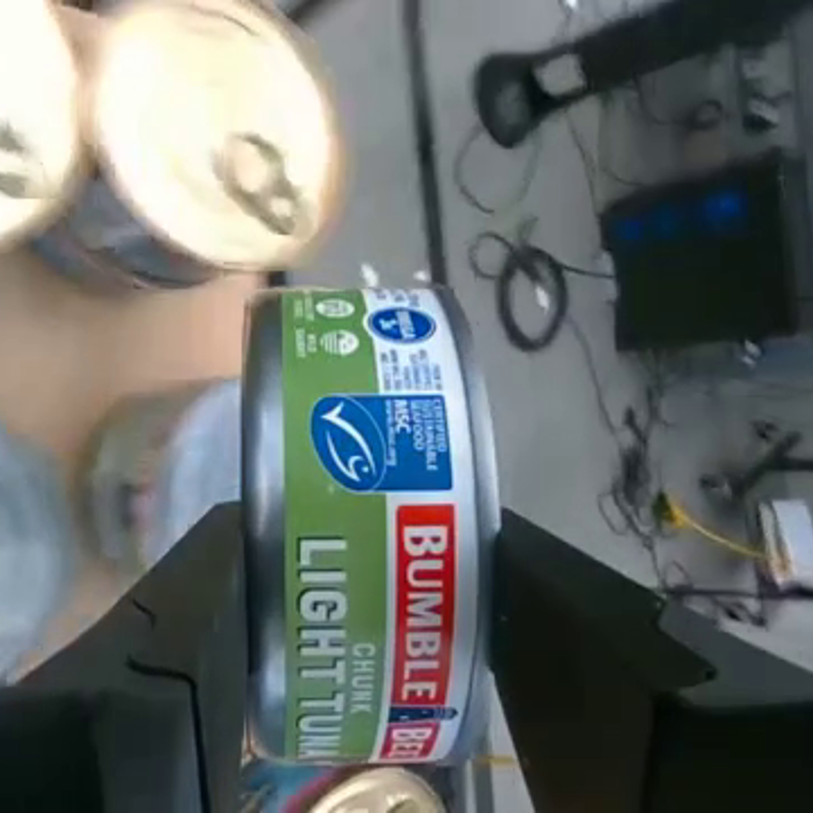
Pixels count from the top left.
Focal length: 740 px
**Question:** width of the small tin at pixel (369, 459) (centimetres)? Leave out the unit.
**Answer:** 3.3

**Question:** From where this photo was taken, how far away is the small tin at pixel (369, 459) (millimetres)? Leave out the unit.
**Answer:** 97

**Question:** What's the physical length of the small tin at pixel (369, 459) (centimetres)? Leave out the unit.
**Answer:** 6.9

